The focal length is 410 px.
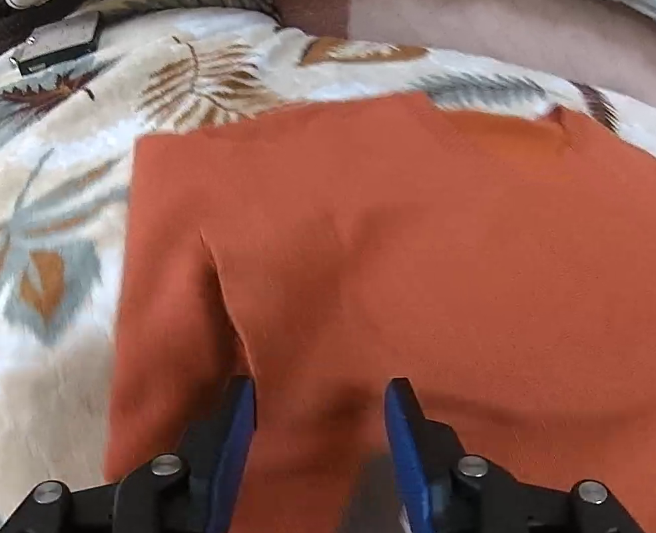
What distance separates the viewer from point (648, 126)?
1.304 ft

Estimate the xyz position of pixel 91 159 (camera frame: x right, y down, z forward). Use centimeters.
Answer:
(-16.0, -7.4, 24.0)

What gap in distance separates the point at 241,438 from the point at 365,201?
154 millimetres

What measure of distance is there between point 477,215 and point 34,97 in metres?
0.38

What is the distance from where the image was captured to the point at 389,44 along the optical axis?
42.6 centimetres

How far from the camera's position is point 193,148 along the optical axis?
0.23 m

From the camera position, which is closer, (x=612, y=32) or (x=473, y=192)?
(x=473, y=192)

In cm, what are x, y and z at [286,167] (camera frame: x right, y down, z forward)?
(-2.4, -5.8, 23.6)

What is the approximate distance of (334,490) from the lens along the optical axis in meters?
0.13

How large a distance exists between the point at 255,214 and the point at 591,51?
55.0cm

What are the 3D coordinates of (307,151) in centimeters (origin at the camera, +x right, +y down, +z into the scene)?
(-1.3, -7.1, 24.7)

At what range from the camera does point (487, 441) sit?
147mm

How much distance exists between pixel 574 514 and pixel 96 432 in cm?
16.6

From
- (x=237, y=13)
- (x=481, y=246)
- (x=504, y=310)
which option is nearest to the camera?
(x=504, y=310)

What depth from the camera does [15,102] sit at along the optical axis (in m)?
0.28

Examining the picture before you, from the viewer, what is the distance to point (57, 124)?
0.851 ft

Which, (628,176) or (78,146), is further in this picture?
(628,176)

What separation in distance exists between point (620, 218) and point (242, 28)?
0.40 m

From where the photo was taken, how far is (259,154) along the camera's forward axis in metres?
0.24

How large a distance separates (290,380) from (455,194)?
0.488 ft

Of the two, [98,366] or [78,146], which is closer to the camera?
[98,366]

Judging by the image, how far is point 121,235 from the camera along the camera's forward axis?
0.20 m

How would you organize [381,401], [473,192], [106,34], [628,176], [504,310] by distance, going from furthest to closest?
[106,34] > [628,176] > [473,192] > [504,310] > [381,401]
